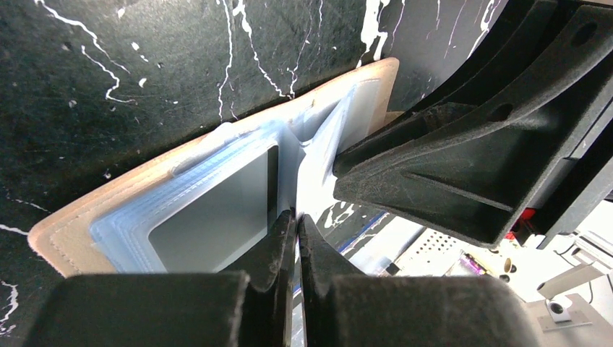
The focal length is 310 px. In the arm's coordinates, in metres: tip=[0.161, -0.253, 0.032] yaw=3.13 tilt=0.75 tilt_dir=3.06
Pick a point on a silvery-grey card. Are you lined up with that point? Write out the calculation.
Silvery-grey card: at (209, 217)
Going straight down, the gripper lands at: (272, 191)
Offset right in the picture ≈ -0.034 m
Offset up in the picture ≈ 0.026 m (measured parallel to the ground, though from here the point appears below the landing spot)
Picture right, in the arm's axes = (cos(yaw), sin(yaw)) = (cos(3.13), sin(3.13)) = (-1.000, 0.012)
Picture up, in the arm's axes = (-sin(yaw), cos(yaw)) = (-0.012, -1.000)
Move = offset right × picture right + offset up × picture up = -0.034 × (-1.000, 0.012) + 0.026 × (-0.012, -1.000) = (0.034, -0.026) m
Goal = tip + move = (0.161, -0.253) + (0.034, -0.026) = (0.195, -0.279) m
Length of the move = √(0.034² + (-0.026)²) = 0.043 m
Lined up (within 0.02 m)? 0.043 ≥ 0.02, so no
